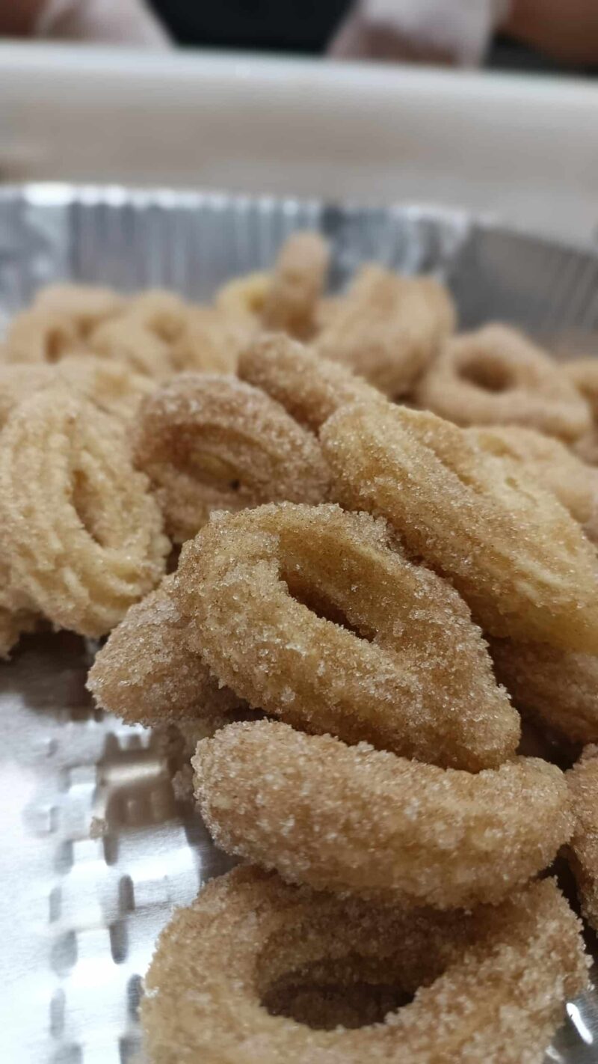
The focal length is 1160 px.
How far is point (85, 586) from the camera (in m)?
0.242
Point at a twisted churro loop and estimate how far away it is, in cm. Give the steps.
Location: (379, 816)
Edges: (198, 787), (564, 842)
Span in pixels = sqrt((564 - 198)^2 + (842 - 787)^2) = 370 px
Actual span ≈ 6.0 cm
Distance from the camera = focal length * actual span / span in pixels = 1160 * 6.0 / 370 = 18.8 cm
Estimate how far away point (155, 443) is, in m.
0.262
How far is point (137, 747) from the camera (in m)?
0.249
